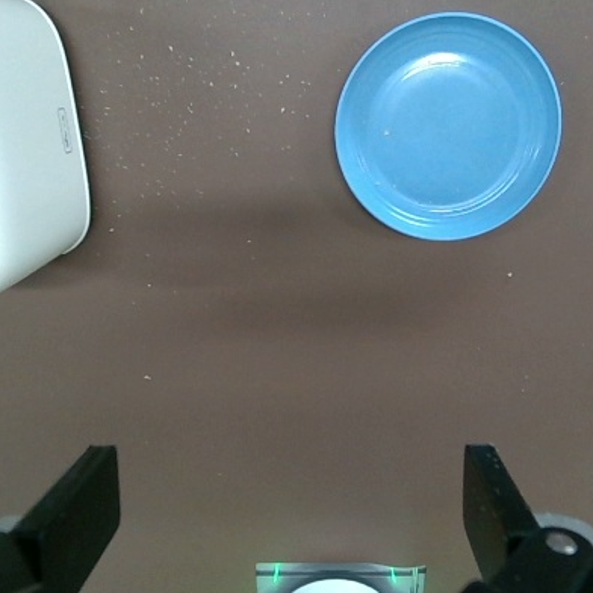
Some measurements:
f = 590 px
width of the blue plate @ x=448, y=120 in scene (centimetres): 19.7
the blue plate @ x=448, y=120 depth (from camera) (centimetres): 52.5
